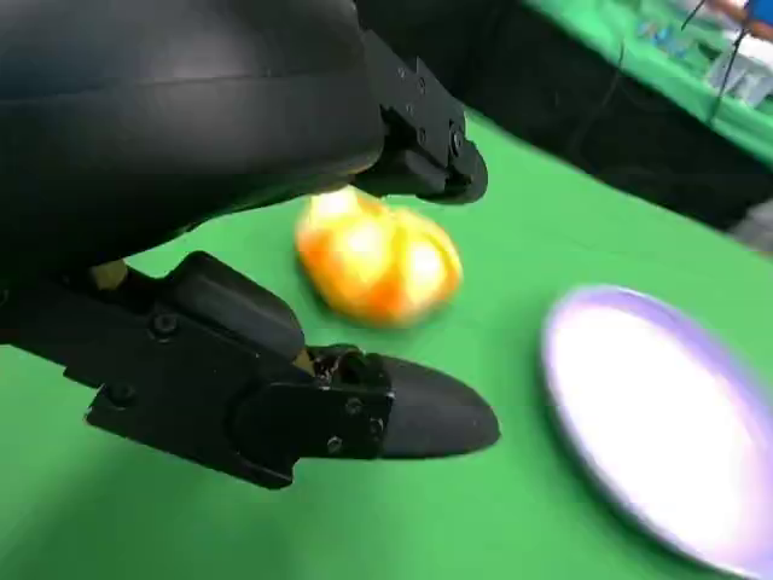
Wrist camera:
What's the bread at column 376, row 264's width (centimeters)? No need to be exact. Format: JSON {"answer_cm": 11}
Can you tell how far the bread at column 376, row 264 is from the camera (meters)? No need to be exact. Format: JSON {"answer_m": 0.27}
